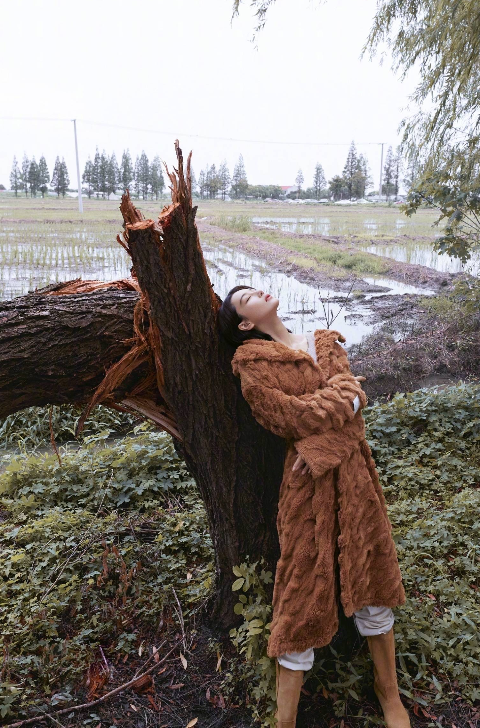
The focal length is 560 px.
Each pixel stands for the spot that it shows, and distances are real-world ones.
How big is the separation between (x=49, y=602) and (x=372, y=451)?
6.51 feet

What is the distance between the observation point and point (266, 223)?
547 cm

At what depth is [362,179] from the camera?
5.45 meters

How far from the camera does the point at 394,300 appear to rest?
5903 mm

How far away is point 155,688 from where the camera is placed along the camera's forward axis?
1.92m

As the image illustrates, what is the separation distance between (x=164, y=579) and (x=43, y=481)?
1187 millimetres

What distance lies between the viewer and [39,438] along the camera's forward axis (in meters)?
4.46

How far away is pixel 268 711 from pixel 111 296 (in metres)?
1.38

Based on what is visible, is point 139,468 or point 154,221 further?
point 139,468

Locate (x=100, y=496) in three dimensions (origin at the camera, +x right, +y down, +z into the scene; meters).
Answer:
(-0.74, 0.70, 3.00)

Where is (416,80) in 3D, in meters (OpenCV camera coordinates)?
(1.33, -2.13, 4.18)

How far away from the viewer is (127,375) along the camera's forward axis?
5.96 ft

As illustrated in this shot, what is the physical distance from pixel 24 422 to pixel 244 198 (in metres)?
2.64

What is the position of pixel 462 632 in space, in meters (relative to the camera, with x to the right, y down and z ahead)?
(0.78, 0.94, 1.95)

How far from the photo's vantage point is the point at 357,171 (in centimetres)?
542

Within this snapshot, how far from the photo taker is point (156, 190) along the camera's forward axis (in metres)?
3.86

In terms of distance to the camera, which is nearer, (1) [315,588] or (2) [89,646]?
(1) [315,588]

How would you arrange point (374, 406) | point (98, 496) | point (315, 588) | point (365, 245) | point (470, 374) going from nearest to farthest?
point (315, 588)
point (98, 496)
point (374, 406)
point (470, 374)
point (365, 245)

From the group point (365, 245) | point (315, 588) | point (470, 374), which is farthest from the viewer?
point (365, 245)

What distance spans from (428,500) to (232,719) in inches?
61.1

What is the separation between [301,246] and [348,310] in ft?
2.83

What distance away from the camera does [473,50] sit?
3.48 metres
